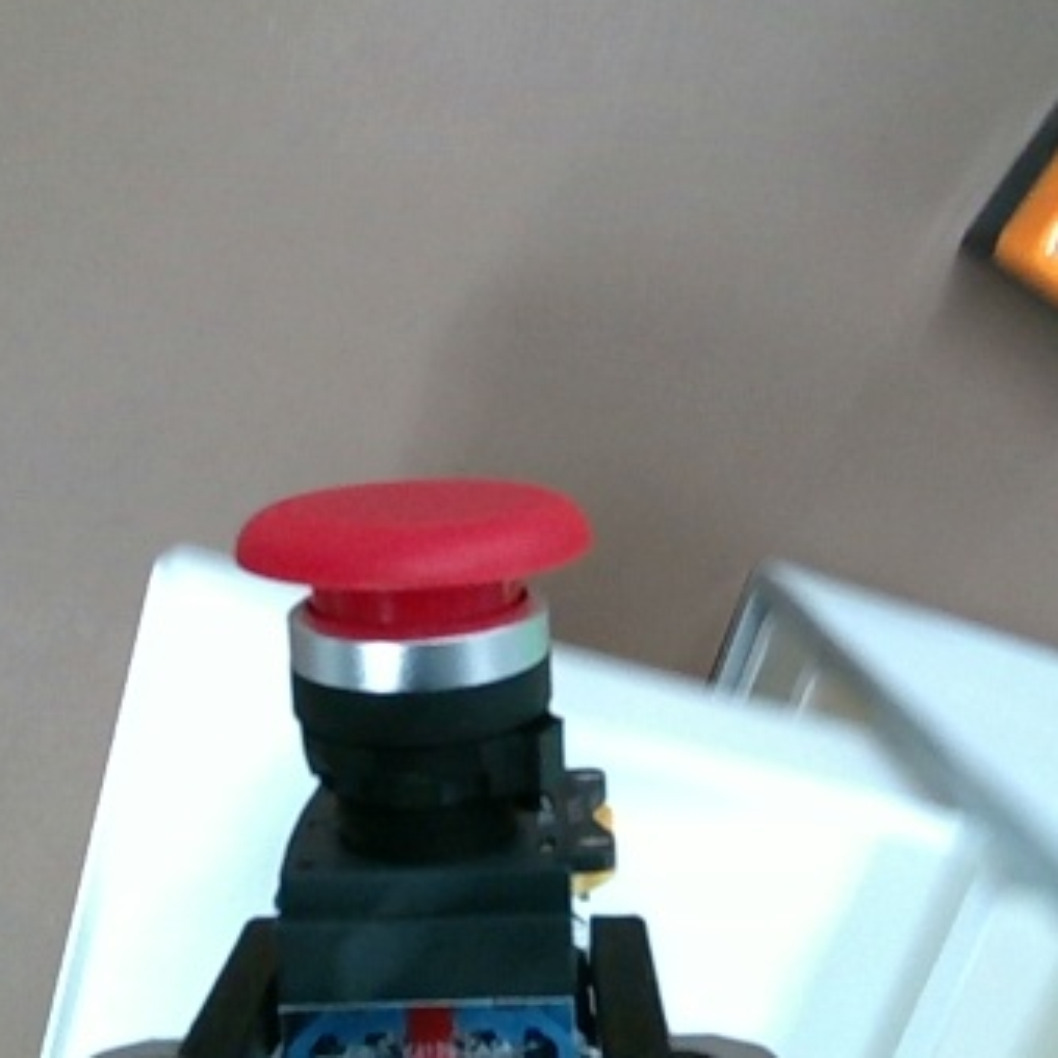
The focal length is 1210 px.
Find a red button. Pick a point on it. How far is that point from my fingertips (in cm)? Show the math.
Where the fingertips would meet: pixel (442, 978), depth ≈ 16.4 cm
Red button: pixel (410, 541), depth ≈ 12.8 cm
Forward = object depth - fingertip depth = 12.8 - 16.4 = -3.6 cm
Right of the fingertips ≈ -0.1 cm
Down from the fingertips ≈ -5.9 cm
Straight-line distance = sqrt(forward^2 + right^2 + down^2) = sqrt((-3.6)^2 + (-0.1)^2 + (-5.9)^2) = 6.9 cm
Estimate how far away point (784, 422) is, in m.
0.46
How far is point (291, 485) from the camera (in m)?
0.46
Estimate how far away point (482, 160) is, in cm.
42.8
